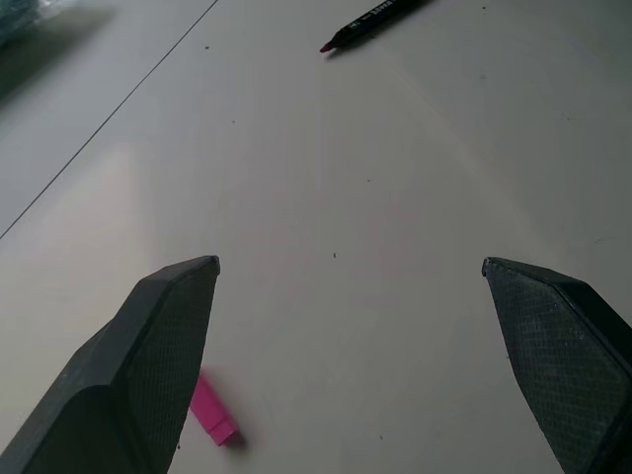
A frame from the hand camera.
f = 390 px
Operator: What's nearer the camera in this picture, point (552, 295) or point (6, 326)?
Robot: Point (552, 295).
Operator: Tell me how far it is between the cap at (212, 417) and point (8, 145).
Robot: About 7.2 inches.
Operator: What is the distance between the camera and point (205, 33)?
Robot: About 9.9 inches.
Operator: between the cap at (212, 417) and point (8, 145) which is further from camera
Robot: Point (8, 145).
